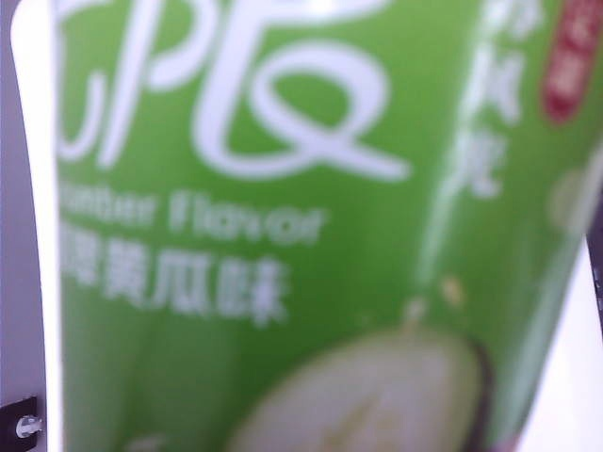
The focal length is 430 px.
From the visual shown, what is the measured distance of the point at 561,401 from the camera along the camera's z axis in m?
0.30

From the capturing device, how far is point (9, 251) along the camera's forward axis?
30.10 inches
